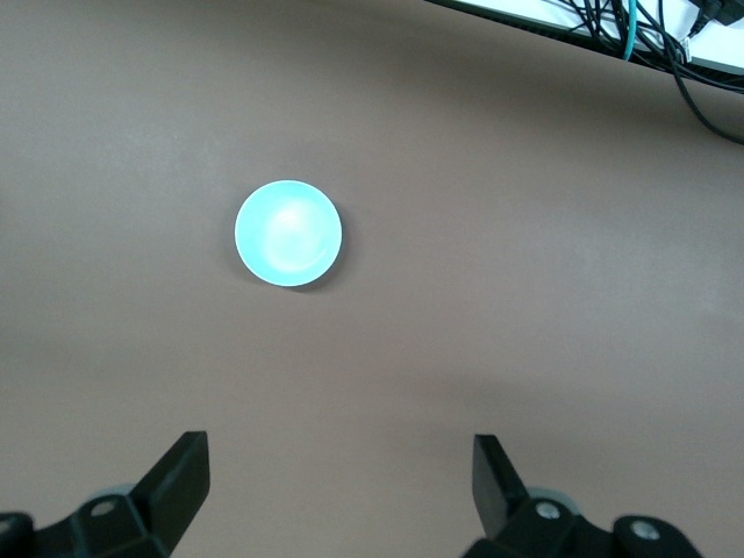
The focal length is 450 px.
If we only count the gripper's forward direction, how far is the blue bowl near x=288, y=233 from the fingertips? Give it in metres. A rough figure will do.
About 0.39 m.
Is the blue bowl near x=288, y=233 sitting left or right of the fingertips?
I'm going with left.
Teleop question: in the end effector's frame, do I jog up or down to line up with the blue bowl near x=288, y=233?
Go up.
